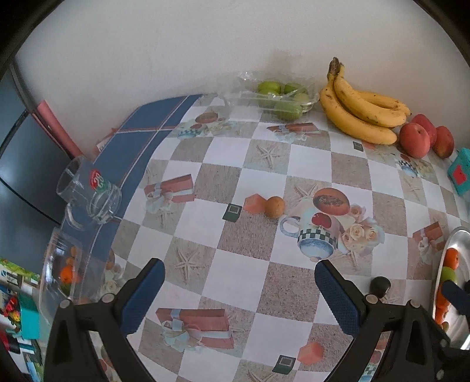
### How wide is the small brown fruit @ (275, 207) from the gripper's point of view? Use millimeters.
Just about 25 mm.

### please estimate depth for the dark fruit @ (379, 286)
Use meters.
Looks like 0.144 m.

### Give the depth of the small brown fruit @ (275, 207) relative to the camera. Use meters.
The camera is 0.211 m from the small brown fruit @ (275, 207).

